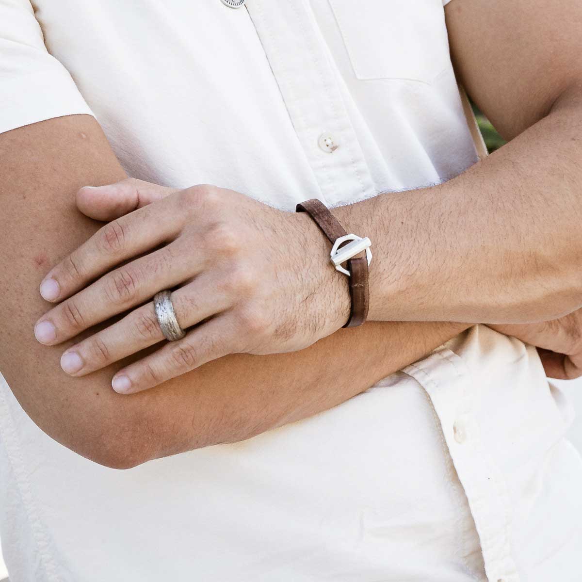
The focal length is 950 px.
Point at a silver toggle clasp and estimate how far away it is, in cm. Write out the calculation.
Position in the image: (349, 250)
Edges: (331, 261), (369, 239)
Apparent size = √((369 − 331)² + (261 − 239)²) = 44 px
Actual size ≈ 2.3 cm
Distance = focal length × actual size / apparent size = 950 × 2.3 / 44 = 49.7 cm
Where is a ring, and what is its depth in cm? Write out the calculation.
Position in the image: (167, 316)
Edges: (159, 291), (175, 340)
Apparent size = √((175 − 159)² + (340 − 291)²) = 52 px
Actual size ≈ 2.5 cm
Distance = focal length × actual size / apparent size = 950 × 2.5 / 52 = 45.7 cm
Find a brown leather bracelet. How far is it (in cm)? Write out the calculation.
Position in the image: (351, 263)
Edges: (315, 198), (367, 315)
Apparent size = √((367 − 315)² + (315 − 198)²) = 128 px
Actual size ≈ 6.8 cm
Distance = focal length × actual size / apparent size = 950 × 6.8 / 128 = 50.5 cm
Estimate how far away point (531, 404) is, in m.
0.62
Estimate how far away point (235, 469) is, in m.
0.53
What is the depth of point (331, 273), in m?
0.49
